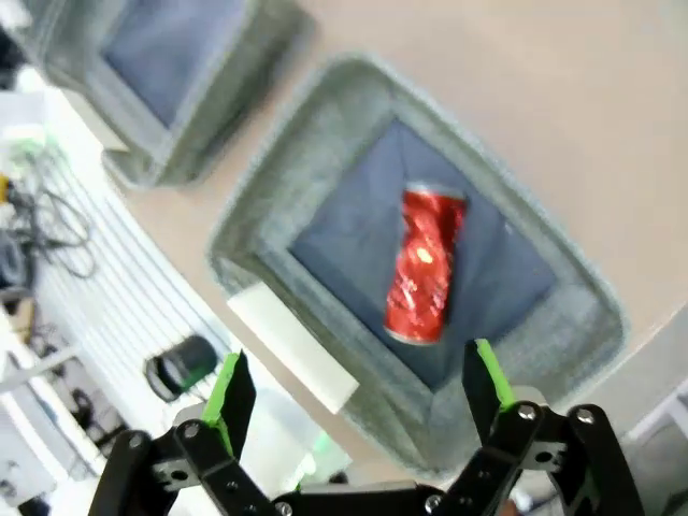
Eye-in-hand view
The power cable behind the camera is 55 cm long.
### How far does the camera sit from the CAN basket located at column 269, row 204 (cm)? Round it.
35

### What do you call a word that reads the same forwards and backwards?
It is called a palindrome.

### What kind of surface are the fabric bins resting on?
A plain tan or beige surface

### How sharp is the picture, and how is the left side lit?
The picture is rather blurry, and the left side is very bright and washed out.

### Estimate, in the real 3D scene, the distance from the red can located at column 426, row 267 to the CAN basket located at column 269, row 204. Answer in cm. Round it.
15

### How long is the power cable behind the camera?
55 cm

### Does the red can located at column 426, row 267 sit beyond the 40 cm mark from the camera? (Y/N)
N.

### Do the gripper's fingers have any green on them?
Yes, bright green

